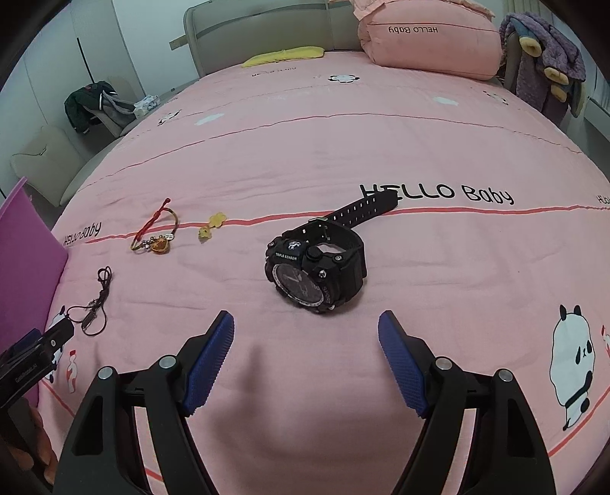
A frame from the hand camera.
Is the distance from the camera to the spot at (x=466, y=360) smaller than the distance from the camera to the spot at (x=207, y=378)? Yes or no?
No
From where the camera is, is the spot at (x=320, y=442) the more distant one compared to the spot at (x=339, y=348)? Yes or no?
No
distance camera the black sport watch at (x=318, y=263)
0.130 m
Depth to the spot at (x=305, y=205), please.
0.221 m
